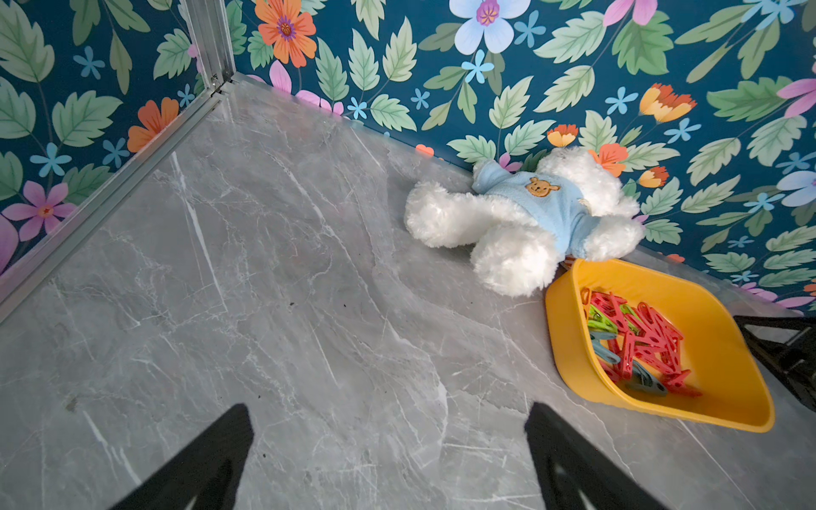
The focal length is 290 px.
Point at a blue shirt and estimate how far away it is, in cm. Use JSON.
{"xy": [545, 194], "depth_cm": 33.6}
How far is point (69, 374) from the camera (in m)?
0.23
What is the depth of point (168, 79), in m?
0.37
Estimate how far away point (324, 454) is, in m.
0.25
